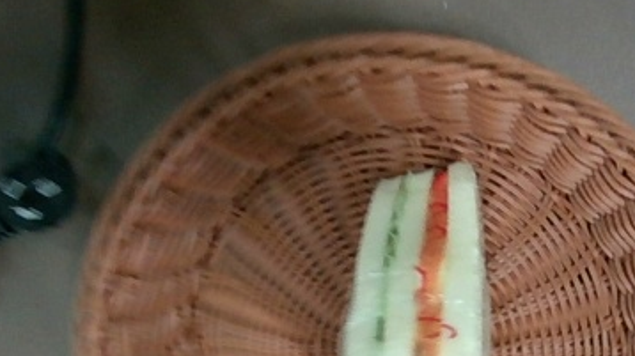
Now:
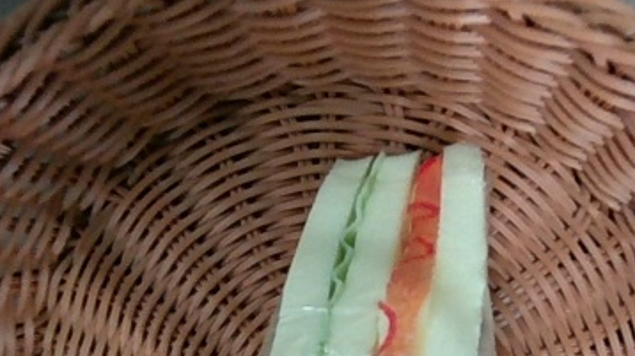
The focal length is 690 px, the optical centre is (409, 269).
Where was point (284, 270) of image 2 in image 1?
[353, 254]
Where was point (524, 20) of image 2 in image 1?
[489, 86]
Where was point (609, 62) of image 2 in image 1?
[544, 108]
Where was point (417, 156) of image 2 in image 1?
[432, 172]
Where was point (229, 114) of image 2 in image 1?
[307, 155]
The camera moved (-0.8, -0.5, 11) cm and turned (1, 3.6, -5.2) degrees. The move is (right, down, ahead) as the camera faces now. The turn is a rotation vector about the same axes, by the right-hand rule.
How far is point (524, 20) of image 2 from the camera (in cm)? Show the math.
Same point in image 1: (489, 86)
Lens distortion: small
Corrected for the turn = (489, 86) rotated by (-1, -3.6, 5.2) degrees = (461, 106)
Parallax in y = 106 - 20 = 86 px
Pixels from centre = 106 - 269 = -163 px
Depth = (focal length · move down - pixels from centre · move ahead) / parallax = (690 · (-0.5) - (-163) · 11) / 86 = (-345 - (-1793)) / 86 = 1448 / 86 = 16.8 cm
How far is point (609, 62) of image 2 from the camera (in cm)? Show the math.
Same point in image 1: (544, 108)
Lens distortion: small
Corrected for the turn = (544, 108) rotated by (-1, -3.6, 5.2) degrees = (512, 133)
Parallax in x = 512 - 609 = -97 px
Pixels from centre = 512 - 409 = 103 px
Depth = (focal length · move right - pixels from centre · move ahead) / parallax = (690 · (-0.8) - 103 · 11) / (-97) = (-552 - 1133) / (-97) = -1685 / (-97) = 17.4 cm
